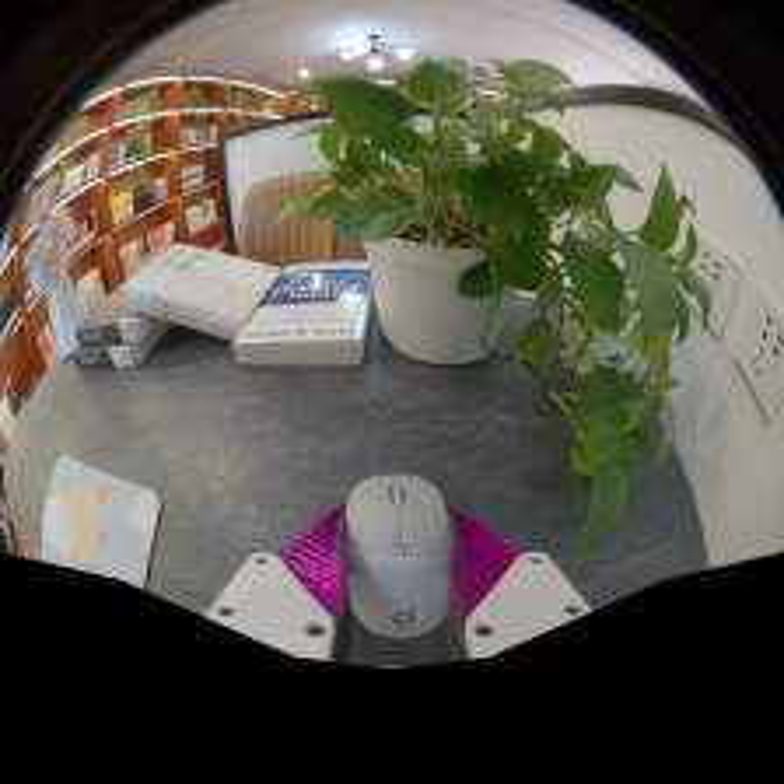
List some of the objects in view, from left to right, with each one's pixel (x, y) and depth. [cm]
- thick white book: [215, 292], 31.9 cm
- wooden chair: [295, 239], 105.1 cm
- thick white book: [316, 313], 32.1 cm

